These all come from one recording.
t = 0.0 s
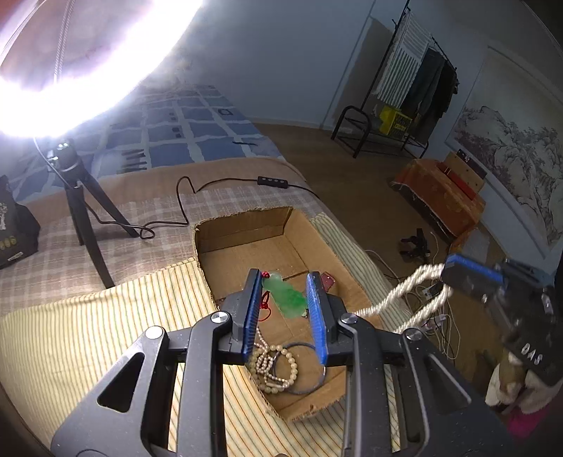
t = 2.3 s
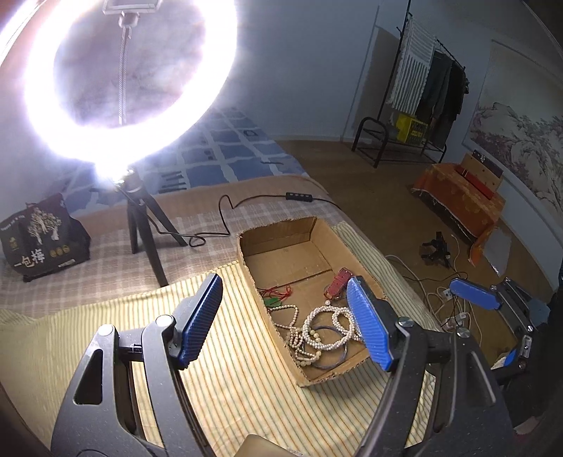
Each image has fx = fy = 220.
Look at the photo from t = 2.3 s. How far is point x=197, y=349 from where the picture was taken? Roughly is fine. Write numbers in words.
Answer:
seven centimetres
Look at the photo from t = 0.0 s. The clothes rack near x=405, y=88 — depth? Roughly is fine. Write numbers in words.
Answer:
one hundred forty-eight centimetres
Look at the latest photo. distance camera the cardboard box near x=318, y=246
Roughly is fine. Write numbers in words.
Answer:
forty-three centimetres
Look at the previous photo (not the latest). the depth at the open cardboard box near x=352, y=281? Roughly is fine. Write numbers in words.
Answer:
twenty-eight centimetres
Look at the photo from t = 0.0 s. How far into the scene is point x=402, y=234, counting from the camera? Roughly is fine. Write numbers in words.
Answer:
one hundred twelve centimetres
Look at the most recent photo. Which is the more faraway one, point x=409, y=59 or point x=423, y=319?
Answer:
point x=409, y=59
